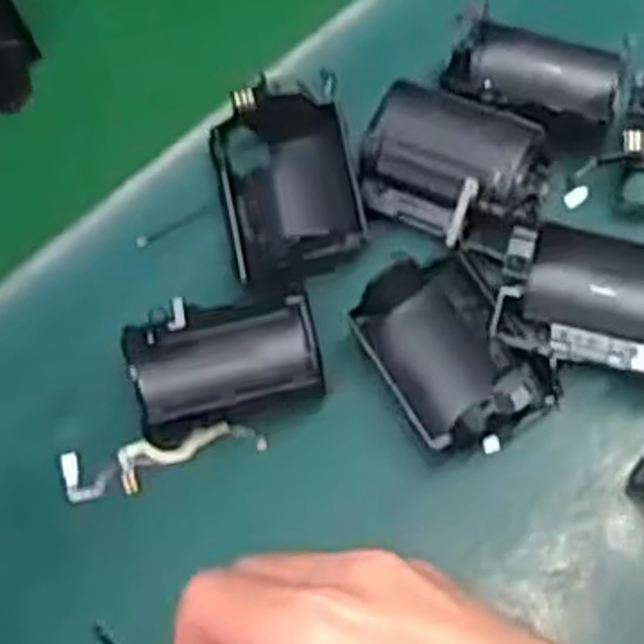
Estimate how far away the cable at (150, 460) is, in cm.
40.2
